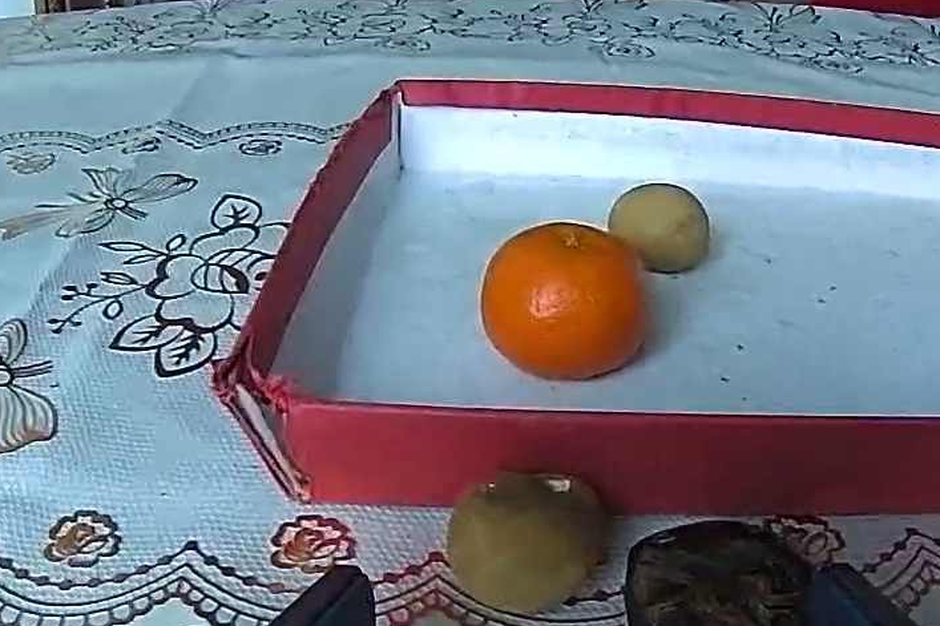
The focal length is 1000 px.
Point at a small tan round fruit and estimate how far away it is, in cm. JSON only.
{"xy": [524, 538], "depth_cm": 18.2}
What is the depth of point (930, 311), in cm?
30.2
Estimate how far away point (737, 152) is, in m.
0.367
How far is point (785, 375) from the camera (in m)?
0.267
